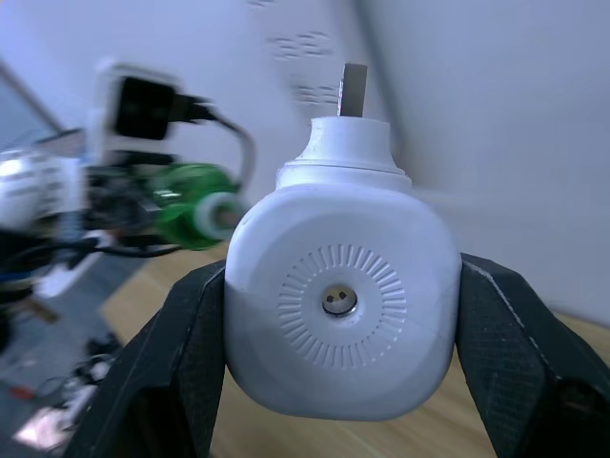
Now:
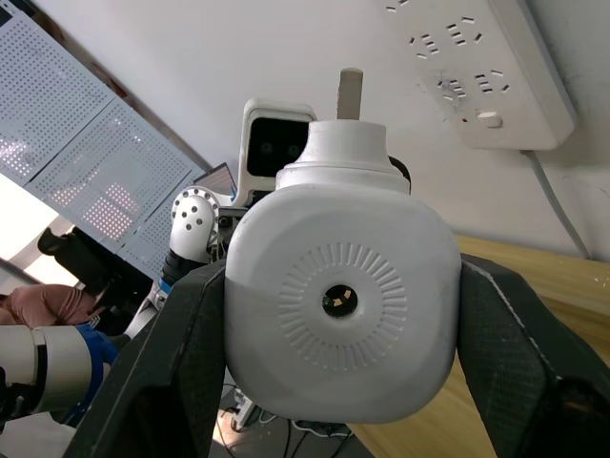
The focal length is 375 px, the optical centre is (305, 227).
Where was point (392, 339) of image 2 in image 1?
moved
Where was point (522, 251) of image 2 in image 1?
hidden
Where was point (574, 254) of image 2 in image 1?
hidden
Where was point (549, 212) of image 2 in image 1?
hidden
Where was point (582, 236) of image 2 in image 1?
hidden
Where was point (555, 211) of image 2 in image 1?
hidden
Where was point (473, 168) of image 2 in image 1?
hidden
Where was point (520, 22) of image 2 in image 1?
[359, 48]
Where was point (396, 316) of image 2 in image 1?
moved
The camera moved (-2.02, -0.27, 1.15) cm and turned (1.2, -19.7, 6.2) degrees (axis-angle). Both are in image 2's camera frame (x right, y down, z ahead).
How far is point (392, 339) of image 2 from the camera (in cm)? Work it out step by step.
In image 1: it moved, so can't triangulate
Estimated depth ≈ 8.7 cm
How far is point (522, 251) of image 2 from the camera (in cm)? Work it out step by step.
In image 1: hidden, so can't triangulate
Estimated depth ≈ 42.9 cm
